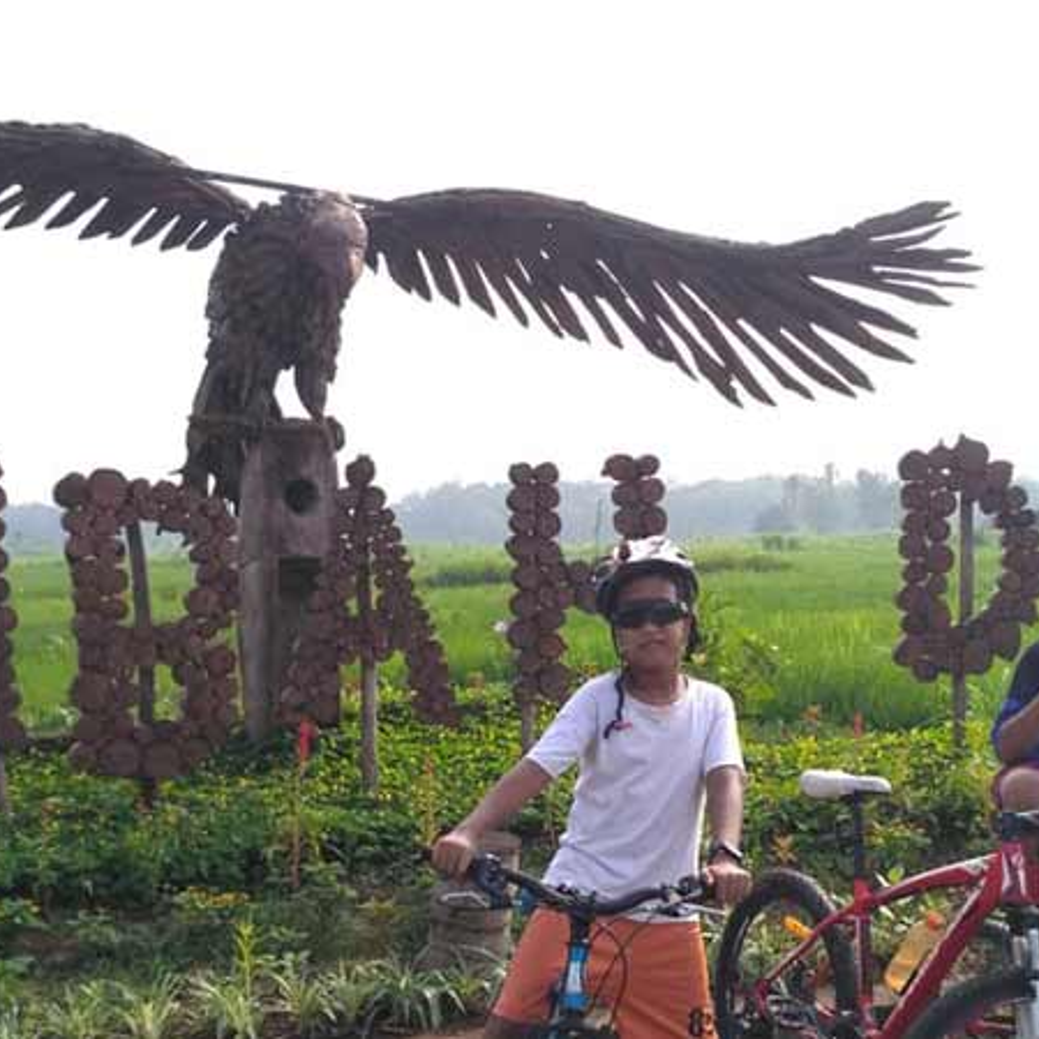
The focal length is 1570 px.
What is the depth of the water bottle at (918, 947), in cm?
335.7
